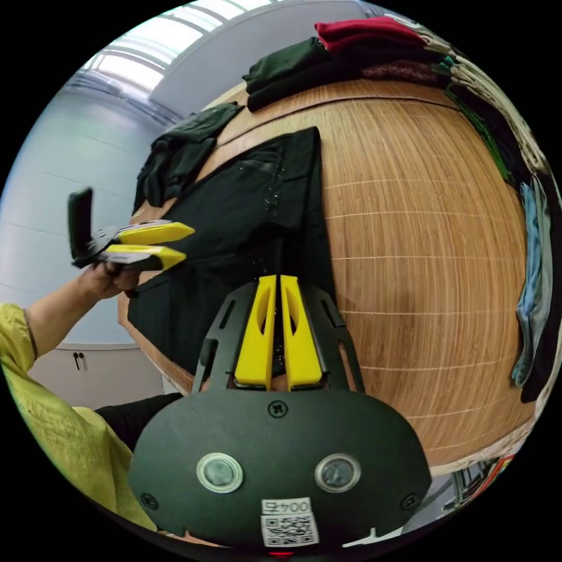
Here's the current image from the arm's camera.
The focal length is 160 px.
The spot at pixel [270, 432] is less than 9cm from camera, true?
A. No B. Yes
B
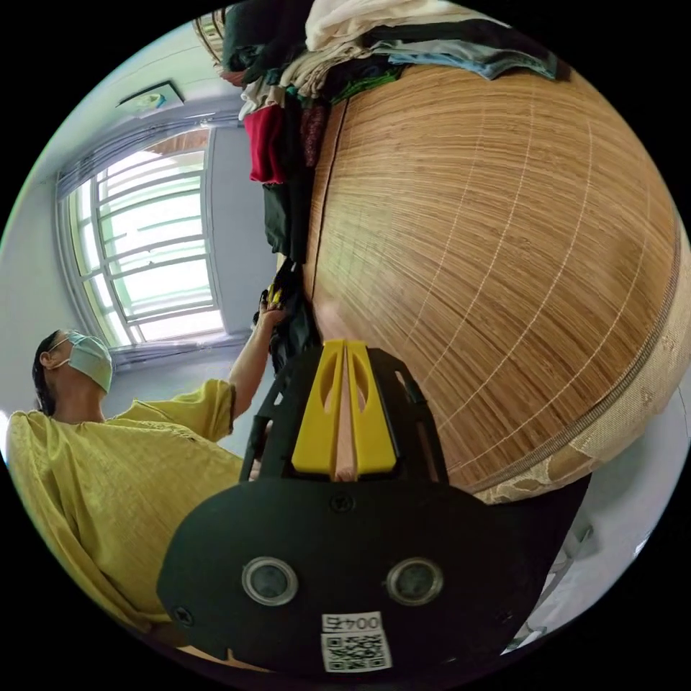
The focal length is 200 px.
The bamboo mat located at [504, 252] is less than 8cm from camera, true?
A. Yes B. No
B
